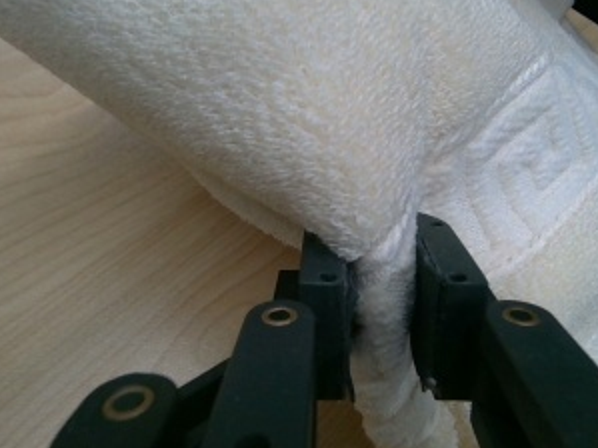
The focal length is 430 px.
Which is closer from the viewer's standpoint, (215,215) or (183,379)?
(183,379)

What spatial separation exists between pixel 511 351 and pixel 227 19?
0.232ft

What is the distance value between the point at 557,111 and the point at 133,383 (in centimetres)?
12.2

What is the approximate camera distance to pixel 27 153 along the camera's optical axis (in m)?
0.157

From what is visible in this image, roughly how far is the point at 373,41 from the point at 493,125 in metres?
0.041

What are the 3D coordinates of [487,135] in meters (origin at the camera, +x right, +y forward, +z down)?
(0.047, 0.106, -0.022)

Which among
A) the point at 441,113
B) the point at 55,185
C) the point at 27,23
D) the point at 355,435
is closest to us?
the point at 27,23

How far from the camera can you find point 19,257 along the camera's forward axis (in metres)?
0.137

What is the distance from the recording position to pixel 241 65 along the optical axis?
7.7 cm

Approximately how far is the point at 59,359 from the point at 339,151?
100mm

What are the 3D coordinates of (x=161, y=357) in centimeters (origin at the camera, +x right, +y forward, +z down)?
(-4.0, 12.9, 3.9)

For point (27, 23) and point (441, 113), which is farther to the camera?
point (441, 113)

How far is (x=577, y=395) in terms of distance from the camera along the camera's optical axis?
0.167ft

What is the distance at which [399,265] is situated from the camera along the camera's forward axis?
0.281 feet

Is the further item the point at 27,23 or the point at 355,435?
the point at 355,435

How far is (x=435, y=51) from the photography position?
0.308 ft

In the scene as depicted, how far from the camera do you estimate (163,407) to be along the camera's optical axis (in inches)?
2.17

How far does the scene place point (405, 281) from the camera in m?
0.086

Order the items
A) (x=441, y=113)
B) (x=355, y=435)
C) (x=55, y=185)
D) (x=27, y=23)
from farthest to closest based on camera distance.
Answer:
(x=55, y=185), (x=355, y=435), (x=441, y=113), (x=27, y=23)

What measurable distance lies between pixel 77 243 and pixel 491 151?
0.128 meters

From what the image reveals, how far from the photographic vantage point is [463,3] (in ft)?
0.322

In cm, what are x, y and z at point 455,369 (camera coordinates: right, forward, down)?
(2.9, 7.7, 2.7)

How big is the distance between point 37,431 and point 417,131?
119 millimetres
